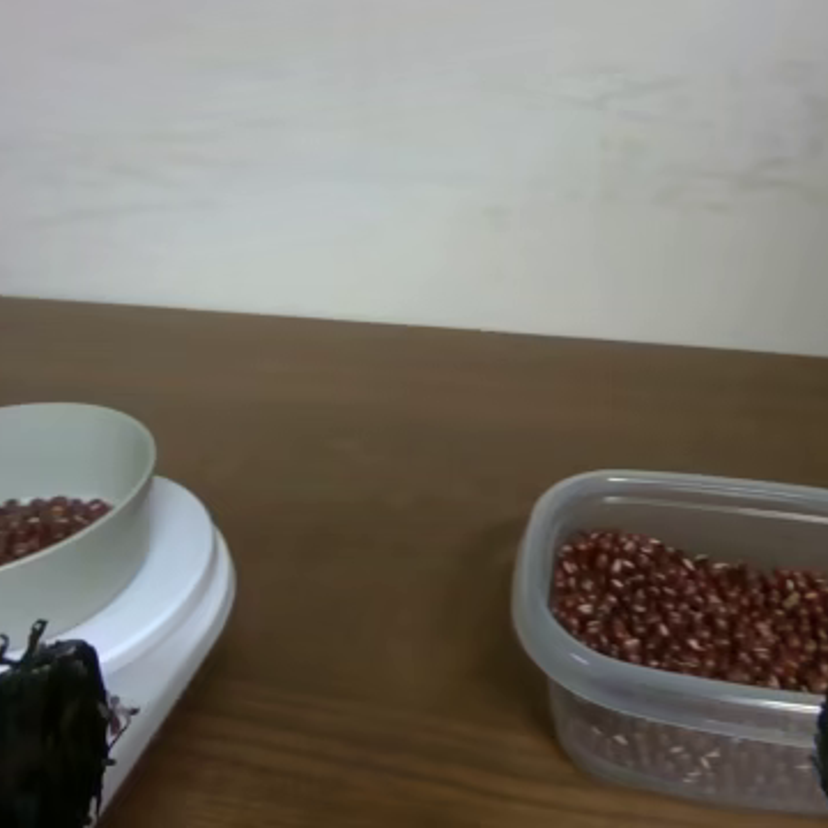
Prompt: which way to nudge the arm for the white bowl @ column 49, row 449, left or right
Response: The white bowl @ column 49, row 449? left.

Prompt: Would a 10 cm advance of the TCP along its approach vector fall short of the white bowl @ column 49, row 449?
Response: Yes

